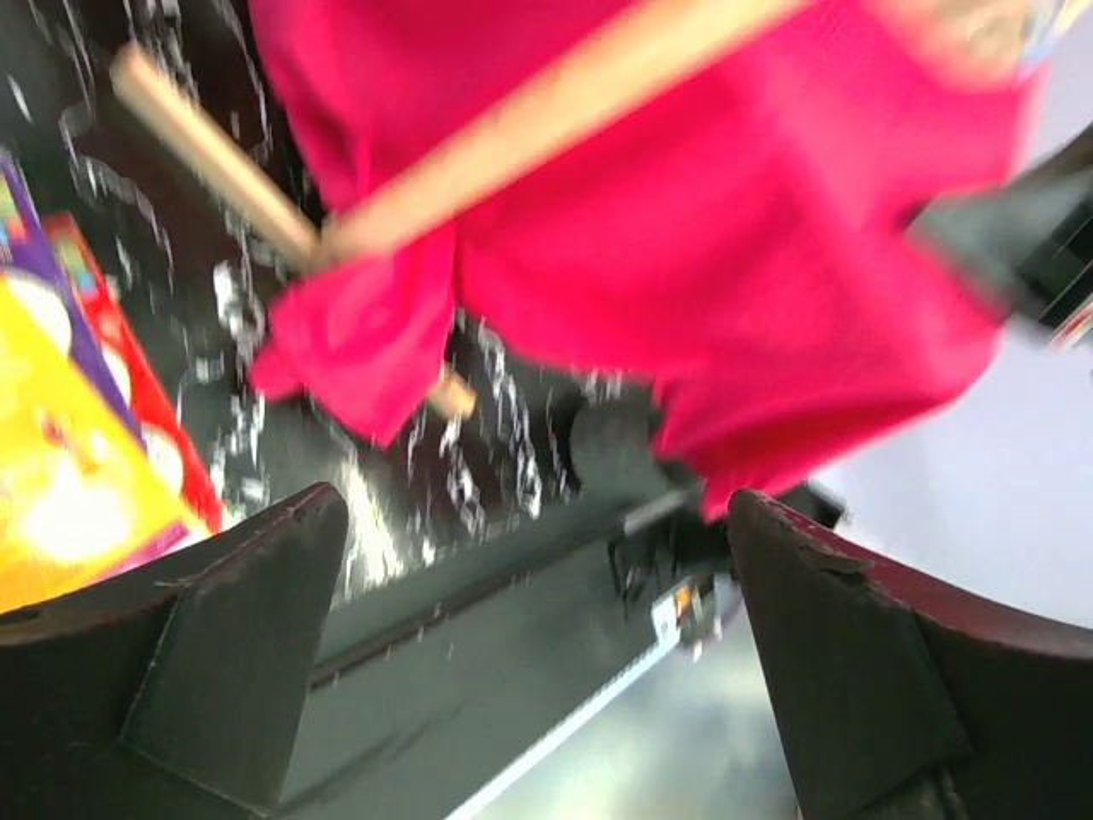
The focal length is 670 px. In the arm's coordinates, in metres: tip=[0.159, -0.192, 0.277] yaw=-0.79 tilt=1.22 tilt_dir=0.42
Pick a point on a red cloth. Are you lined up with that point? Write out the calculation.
Red cloth: at (711, 251)
Where the gripper would land if lowered vertically: (172, 525)
Gap right in the image: about 0.176 m
Gap up in the image: about 0.141 m
Image right, in the arm's axes = (cos(yaw), sin(yaw)) = (cos(-0.79), sin(-0.79)) = (0.704, -0.710)
Image up, in the arm's axes = (-sin(yaw), cos(yaw)) = (0.710, 0.704)
Move = gap right * image right + gap up * image up = 0.176 * (0.704, -0.710) + 0.141 * (0.710, 0.704) = (0.224, -0.026) m
Goal = tip + move = (0.159, -0.192) + (0.224, -0.026) = (0.383, -0.218) m
Length of the move = sqrt(0.224^2 + (-0.026)^2) = 0.226 m
Lined up (within 0.02 m)? 0.226 >= 0.02, so no
